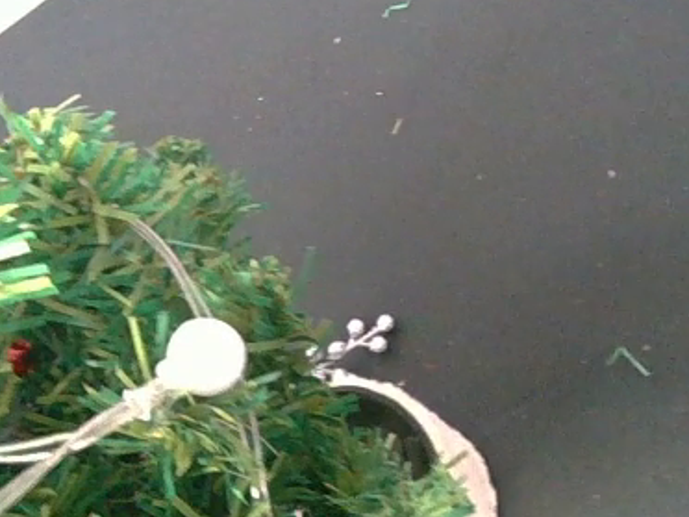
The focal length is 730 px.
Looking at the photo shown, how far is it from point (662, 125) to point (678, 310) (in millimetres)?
87

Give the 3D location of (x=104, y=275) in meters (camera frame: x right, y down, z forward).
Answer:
(-0.054, 0.004, 0.163)

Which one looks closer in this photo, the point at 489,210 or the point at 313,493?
the point at 313,493

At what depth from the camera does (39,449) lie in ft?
0.413

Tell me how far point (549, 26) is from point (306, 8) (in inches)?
7.06

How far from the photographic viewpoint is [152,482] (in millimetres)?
136

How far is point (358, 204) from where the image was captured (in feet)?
1.352

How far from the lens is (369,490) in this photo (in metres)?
0.181

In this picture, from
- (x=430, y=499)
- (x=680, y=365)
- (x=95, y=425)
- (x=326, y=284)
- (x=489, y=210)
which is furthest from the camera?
(x=326, y=284)

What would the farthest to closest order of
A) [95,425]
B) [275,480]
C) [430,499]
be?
[275,480] → [430,499] → [95,425]

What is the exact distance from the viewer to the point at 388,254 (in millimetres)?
389

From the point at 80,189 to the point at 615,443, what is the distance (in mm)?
234

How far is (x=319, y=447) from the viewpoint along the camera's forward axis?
192mm

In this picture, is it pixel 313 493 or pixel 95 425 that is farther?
pixel 313 493

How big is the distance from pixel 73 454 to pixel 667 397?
0.240 metres

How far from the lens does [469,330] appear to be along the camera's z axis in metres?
0.347

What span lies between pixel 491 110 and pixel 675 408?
0.579 feet

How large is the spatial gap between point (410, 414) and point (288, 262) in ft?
0.562

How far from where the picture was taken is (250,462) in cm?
13.8

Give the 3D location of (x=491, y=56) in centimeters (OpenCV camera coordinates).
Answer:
(7.8, -10.7, 39.5)

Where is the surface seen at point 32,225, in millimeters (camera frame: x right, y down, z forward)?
(-66, -7, 154)

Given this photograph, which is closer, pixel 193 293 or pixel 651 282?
pixel 193 293

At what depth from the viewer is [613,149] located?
33.8 centimetres
